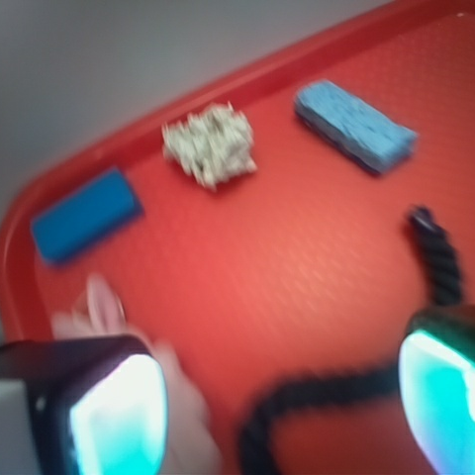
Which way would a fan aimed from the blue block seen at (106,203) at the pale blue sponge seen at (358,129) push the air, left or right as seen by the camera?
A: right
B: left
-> A
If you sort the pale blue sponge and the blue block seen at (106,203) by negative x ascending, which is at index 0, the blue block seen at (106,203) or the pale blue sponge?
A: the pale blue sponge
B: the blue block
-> A
